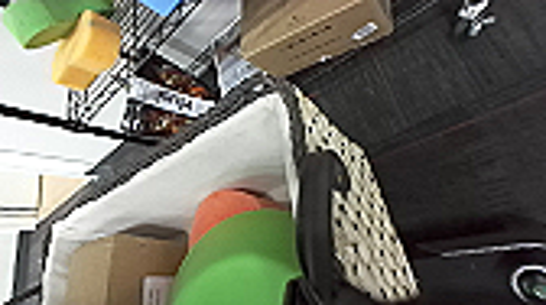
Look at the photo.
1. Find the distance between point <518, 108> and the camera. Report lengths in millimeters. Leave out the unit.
631
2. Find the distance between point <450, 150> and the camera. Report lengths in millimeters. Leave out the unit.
701
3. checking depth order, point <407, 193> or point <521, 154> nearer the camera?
point <521, 154>
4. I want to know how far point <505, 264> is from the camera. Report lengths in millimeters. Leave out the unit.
567
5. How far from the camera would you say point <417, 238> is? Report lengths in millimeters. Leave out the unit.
712
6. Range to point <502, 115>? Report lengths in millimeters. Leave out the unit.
647
